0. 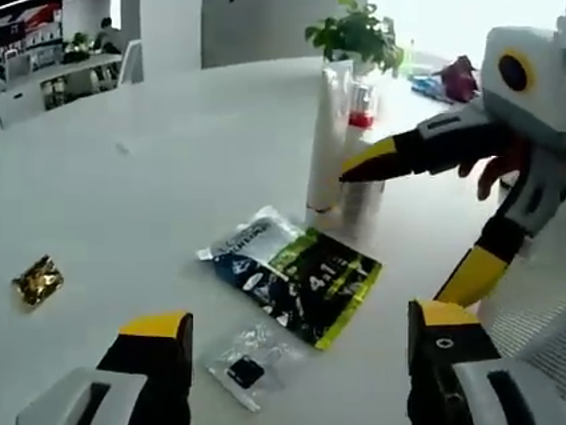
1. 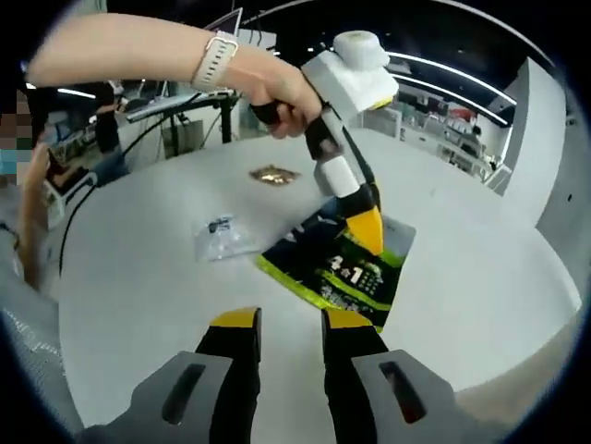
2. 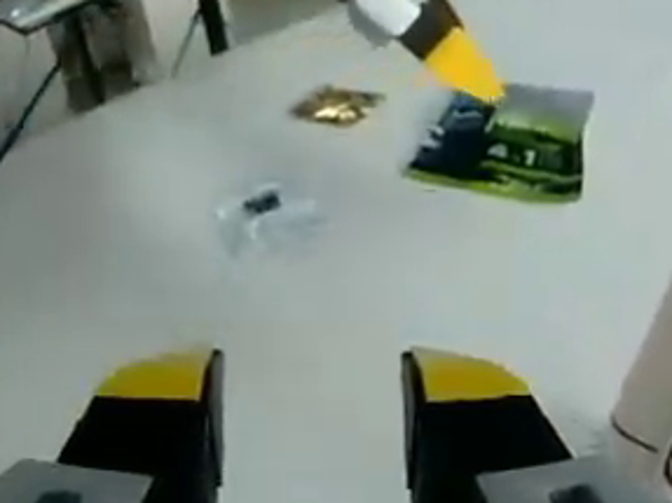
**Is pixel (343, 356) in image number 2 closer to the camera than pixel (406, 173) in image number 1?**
Yes

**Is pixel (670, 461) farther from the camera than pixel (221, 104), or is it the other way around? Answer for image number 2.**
pixel (221, 104)

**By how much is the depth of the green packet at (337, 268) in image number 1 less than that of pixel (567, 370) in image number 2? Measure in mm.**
40

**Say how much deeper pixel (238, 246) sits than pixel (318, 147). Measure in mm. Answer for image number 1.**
26

